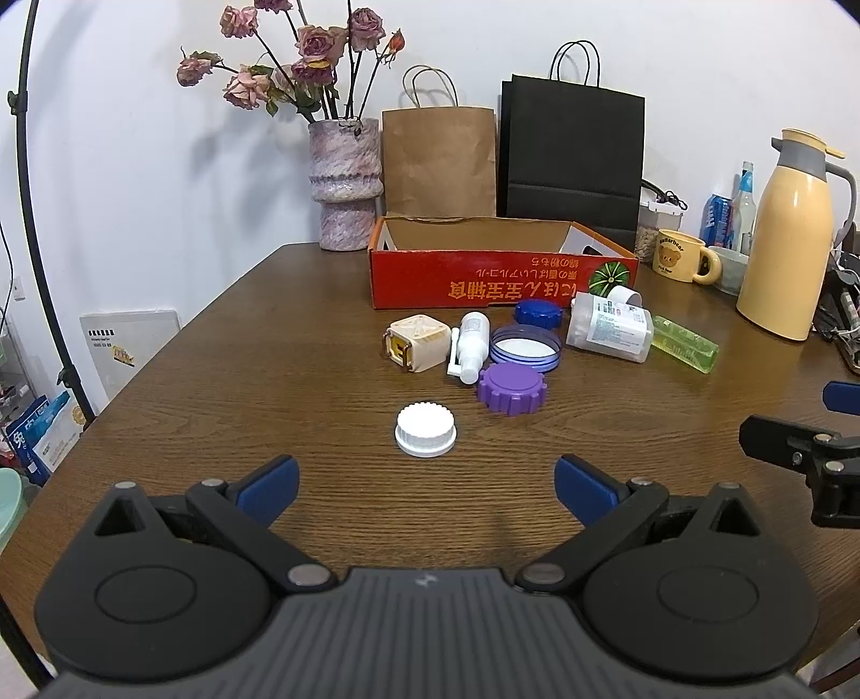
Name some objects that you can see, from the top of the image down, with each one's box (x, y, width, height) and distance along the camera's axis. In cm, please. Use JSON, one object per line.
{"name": "black paper bag", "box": [497, 76, 147, 173], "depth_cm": 60.6}
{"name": "marble flower vase", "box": [309, 118, 74, 133], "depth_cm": 62.2}
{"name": "red cardboard box", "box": [368, 217, 271, 92], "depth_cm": 44.0}
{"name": "yellow mug", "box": [653, 230, 69, 55], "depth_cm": 60.4}
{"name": "clear plastic jar", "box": [567, 293, 87, 70], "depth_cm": 35.5}
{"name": "blue plastic cap", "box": [514, 299, 48, 31], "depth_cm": 42.0}
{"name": "white spray bottle", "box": [447, 312, 43, 73], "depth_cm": 33.4}
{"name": "beige cube", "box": [384, 314, 67, 59], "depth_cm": 33.4}
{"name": "green transparent bottle", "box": [653, 316, 66, 58], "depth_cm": 34.2}
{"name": "purple plastic cap", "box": [477, 363, 70, 53], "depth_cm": 29.4}
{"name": "white bottle cap", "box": [395, 402, 61, 56], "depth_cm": 25.8}

